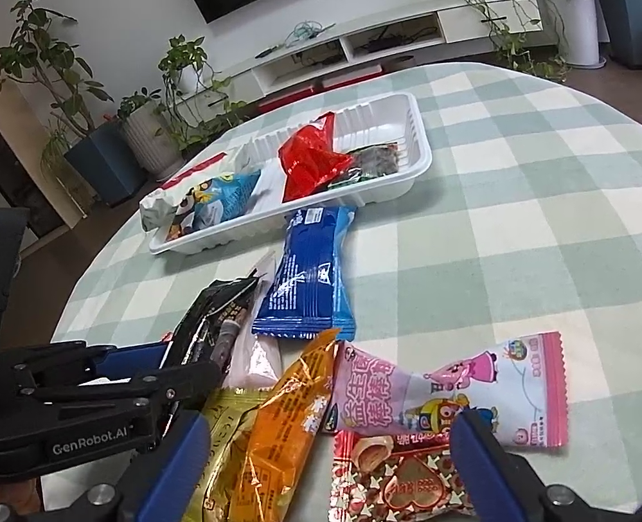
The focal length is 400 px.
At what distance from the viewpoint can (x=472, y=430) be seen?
0.09 metres

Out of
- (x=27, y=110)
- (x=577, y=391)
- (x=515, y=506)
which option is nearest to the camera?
(x=515, y=506)

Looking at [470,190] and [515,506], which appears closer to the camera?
[515,506]

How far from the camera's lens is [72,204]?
2.65 m

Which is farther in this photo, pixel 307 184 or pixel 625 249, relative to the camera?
pixel 307 184

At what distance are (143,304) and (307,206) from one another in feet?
0.60

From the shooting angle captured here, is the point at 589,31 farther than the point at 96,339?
Yes

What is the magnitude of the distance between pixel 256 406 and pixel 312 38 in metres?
2.14

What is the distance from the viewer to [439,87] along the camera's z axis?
0.48 meters

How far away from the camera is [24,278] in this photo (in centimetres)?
246.7

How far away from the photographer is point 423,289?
0.23 metres

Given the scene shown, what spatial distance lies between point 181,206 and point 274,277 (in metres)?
0.16

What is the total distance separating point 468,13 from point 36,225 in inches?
135.27

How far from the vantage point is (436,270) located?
235 mm

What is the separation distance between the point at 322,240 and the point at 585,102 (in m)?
0.33

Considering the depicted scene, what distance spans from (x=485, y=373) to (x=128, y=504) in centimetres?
13.6

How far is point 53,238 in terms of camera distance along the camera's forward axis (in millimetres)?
2785

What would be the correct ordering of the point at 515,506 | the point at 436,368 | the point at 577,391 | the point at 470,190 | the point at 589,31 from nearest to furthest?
1. the point at 515,506
2. the point at 577,391
3. the point at 436,368
4. the point at 470,190
5. the point at 589,31

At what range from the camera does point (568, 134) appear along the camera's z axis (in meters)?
0.30

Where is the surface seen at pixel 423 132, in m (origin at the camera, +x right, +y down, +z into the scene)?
(0.087, -0.112, 0.319)

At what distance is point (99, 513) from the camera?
0.06 meters

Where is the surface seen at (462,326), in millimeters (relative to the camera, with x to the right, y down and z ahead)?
(75, 34, 197)

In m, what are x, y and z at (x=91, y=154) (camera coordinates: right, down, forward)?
(-1.443, -0.717, 2.140)
